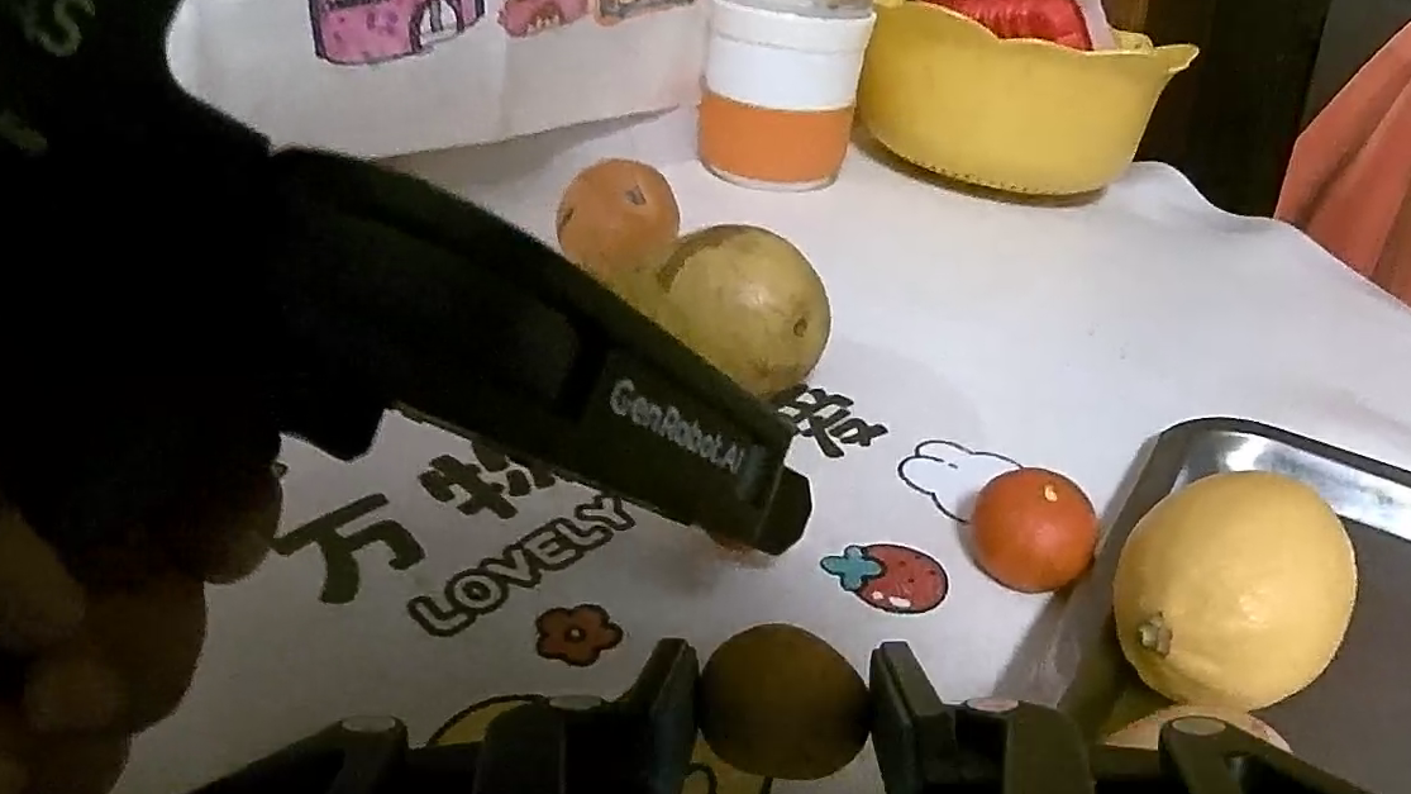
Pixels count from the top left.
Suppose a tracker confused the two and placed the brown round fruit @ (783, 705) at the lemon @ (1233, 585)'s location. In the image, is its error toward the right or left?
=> right
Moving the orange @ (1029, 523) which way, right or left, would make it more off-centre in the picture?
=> right
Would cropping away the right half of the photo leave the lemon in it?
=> no
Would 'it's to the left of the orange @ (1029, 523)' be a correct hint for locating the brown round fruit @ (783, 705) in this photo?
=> yes
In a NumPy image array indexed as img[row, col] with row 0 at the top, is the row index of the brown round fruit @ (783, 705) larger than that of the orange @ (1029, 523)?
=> yes
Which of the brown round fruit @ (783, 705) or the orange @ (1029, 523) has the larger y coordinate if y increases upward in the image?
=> the orange
